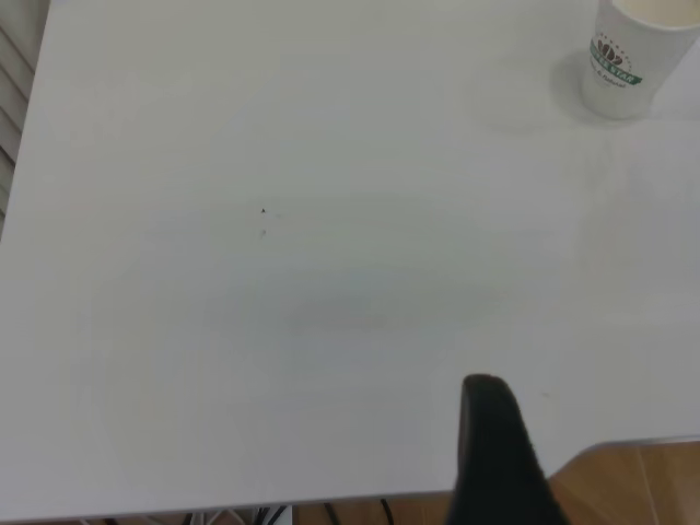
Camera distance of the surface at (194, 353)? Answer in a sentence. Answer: That's 512 millimeters.
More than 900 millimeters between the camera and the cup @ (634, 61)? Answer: no
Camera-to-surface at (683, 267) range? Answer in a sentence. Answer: I'd say 525 millimeters.
